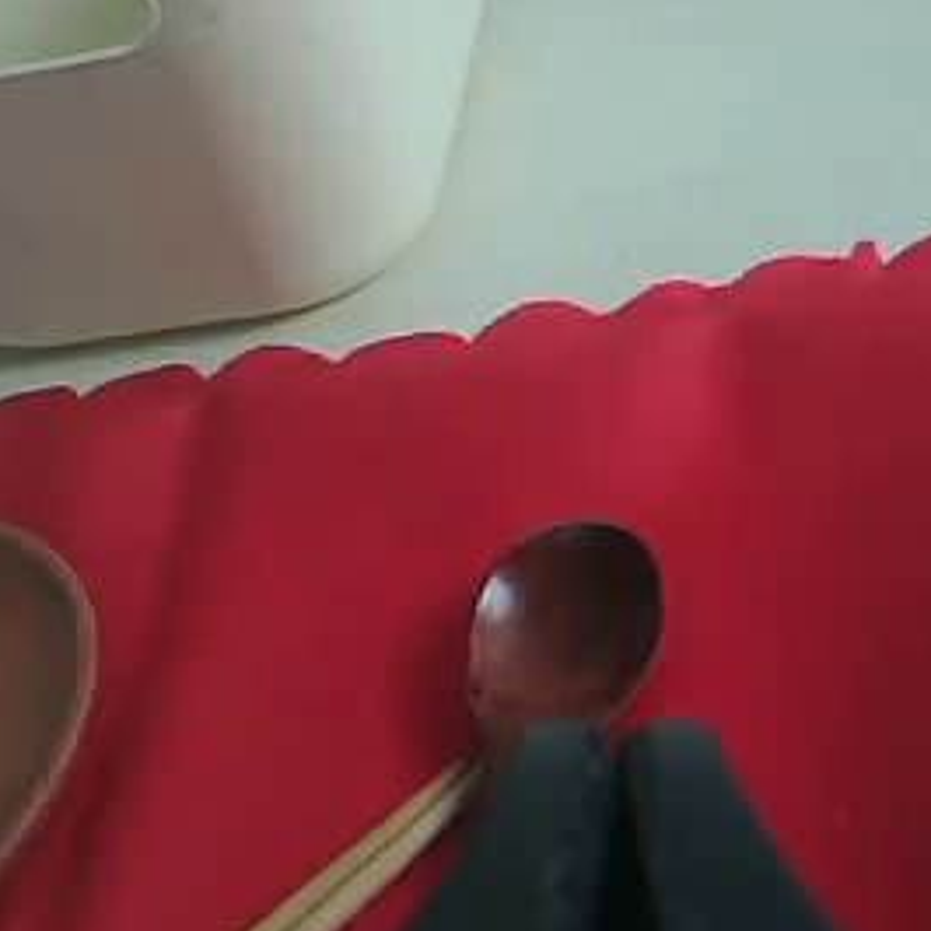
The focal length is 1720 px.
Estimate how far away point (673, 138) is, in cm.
51.5
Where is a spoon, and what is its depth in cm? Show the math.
Pixel: (568, 621)
Opposite edges: (467, 637), (663, 637)
Apparent span = 663 − 467 = 196 px
Physical span ≈ 4.0 cm
Depth = focal length × physical span / apparent span = 1720 × 4.0 / 196 = 35.1 cm
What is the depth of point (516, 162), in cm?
52.4
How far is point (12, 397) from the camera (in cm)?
48.4
